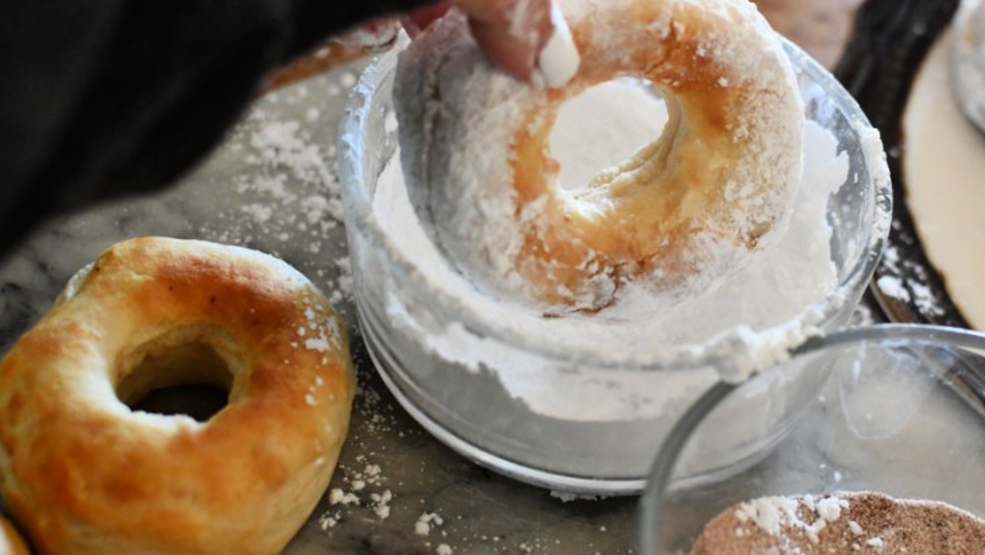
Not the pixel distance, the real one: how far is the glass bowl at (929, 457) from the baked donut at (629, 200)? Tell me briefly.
Around 3.7 in.
